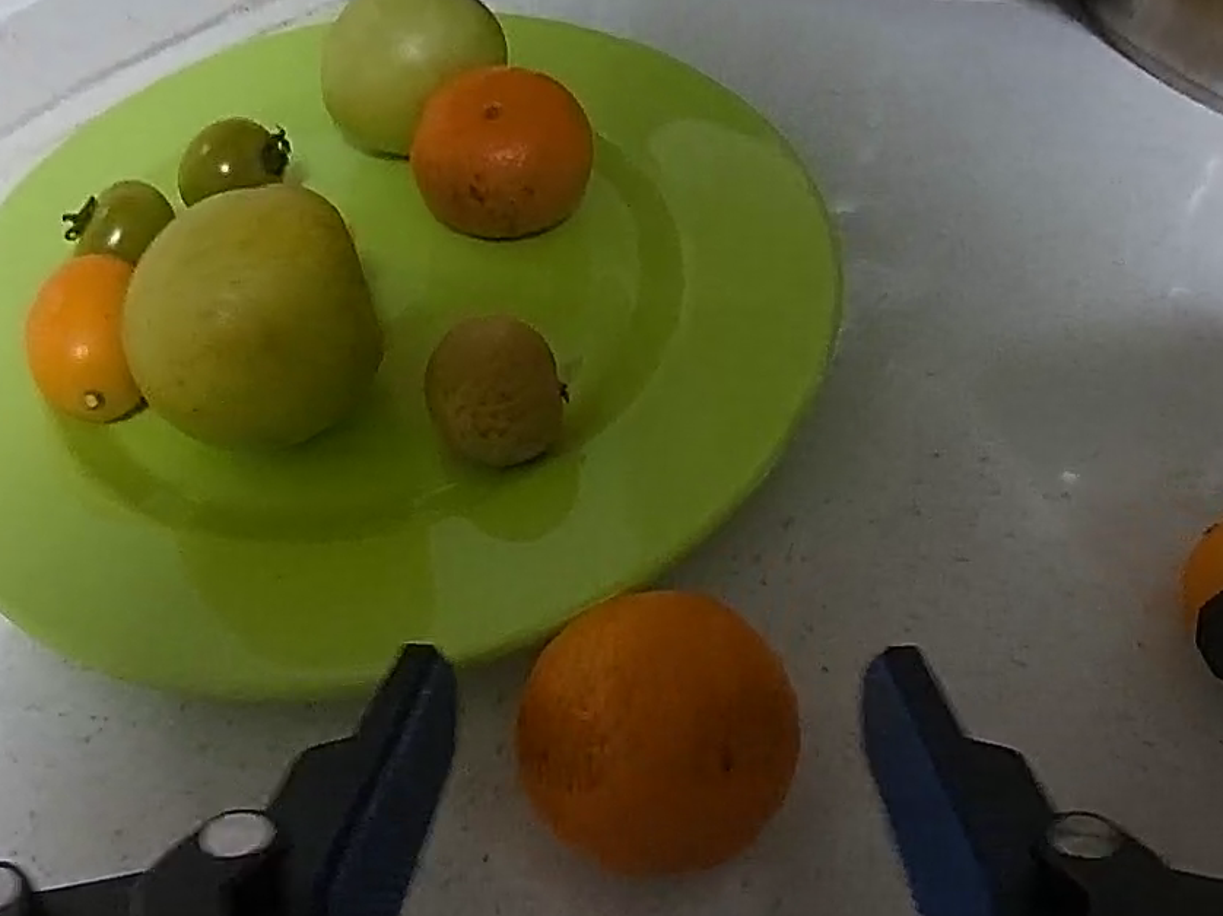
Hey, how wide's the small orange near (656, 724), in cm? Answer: ~3.9 cm
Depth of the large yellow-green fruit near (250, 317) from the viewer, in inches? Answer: ~5.5 in
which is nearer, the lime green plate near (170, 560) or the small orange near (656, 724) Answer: The small orange
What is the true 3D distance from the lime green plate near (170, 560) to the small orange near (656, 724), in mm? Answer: ~94 mm
